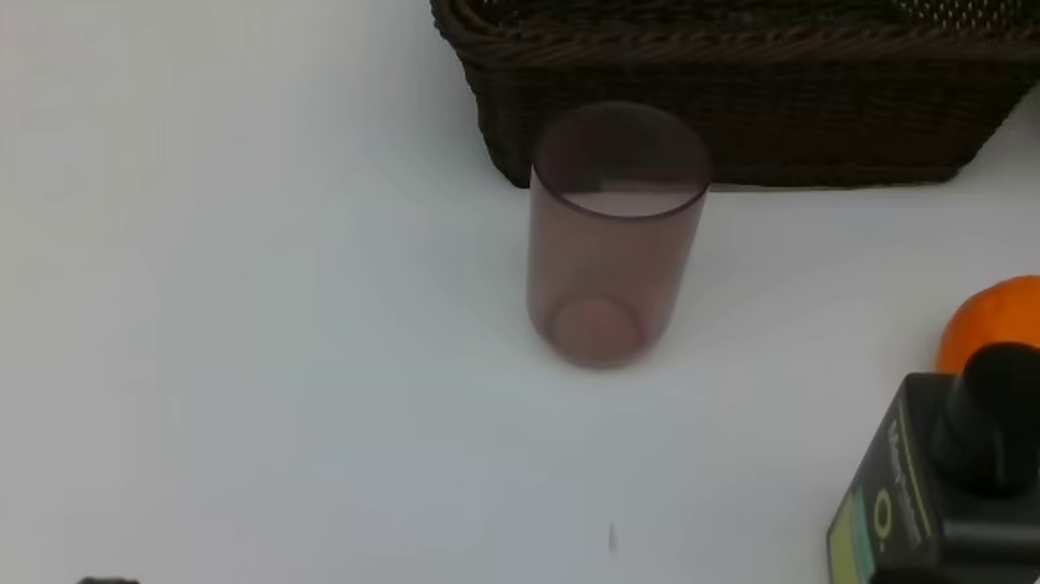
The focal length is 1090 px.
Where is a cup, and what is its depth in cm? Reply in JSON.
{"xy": [613, 234], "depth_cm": 39.8}
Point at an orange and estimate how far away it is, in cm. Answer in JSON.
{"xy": [995, 326], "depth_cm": 43.1}
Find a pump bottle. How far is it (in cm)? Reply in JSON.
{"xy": [942, 516], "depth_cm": 30.5}
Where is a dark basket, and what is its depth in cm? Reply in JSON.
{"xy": [735, 65], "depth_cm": 46.6}
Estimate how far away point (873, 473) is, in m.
0.36
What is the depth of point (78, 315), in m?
0.48
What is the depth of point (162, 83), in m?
0.59
